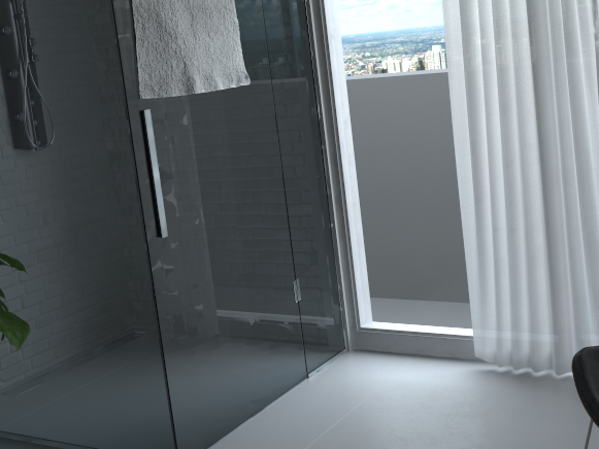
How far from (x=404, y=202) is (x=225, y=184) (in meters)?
0.90

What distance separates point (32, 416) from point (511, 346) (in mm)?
1934

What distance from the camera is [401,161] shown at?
396 cm

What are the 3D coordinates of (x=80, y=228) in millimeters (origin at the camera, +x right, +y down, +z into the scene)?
(-772, 10, 3307)

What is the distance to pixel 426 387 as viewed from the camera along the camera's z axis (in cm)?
372

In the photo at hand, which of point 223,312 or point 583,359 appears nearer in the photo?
point 583,359

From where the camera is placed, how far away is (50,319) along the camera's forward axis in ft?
11.5

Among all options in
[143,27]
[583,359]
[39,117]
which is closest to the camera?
[583,359]

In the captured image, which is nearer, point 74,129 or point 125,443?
point 74,129

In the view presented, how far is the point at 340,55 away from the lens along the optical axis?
4.00m

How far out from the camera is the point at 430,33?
3.74m

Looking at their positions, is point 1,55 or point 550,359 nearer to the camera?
point 1,55

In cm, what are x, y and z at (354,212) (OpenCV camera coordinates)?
(25, -5, 416)

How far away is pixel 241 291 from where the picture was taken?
3.59 metres

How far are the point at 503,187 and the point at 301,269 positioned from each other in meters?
0.93

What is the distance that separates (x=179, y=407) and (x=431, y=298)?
1.29m

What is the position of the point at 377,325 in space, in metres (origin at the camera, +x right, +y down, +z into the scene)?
(0.36, 0.47, 4.22)

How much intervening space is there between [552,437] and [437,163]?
126 cm

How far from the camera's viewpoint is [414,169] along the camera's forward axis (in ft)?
12.9

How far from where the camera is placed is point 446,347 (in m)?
3.99

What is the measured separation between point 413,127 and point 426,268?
0.63 meters

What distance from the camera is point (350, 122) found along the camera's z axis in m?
4.06

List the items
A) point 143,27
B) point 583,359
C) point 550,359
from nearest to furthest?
point 583,359, point 143,27, point 550,359
